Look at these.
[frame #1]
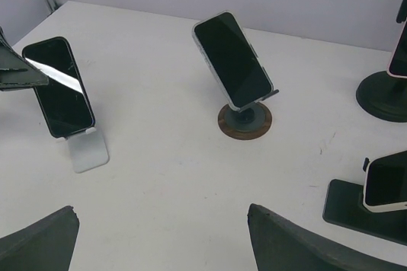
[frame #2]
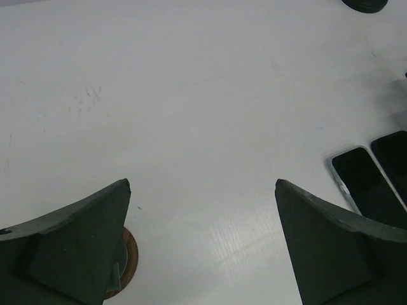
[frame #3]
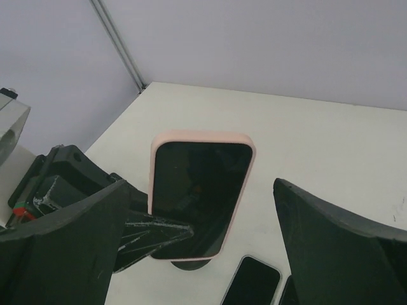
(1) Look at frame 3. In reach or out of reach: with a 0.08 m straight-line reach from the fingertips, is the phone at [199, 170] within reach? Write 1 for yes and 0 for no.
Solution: 1
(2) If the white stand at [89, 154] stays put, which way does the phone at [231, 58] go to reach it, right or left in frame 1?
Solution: Left
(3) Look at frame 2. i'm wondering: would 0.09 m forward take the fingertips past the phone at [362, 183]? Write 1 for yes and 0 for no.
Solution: 0
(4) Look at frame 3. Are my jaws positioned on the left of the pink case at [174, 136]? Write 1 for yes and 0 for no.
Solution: 0
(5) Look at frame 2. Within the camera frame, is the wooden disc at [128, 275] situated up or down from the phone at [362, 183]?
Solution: Down
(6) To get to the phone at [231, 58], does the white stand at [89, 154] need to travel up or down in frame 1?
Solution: Up
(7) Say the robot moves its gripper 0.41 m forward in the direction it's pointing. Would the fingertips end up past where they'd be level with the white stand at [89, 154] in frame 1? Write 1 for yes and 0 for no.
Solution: 1
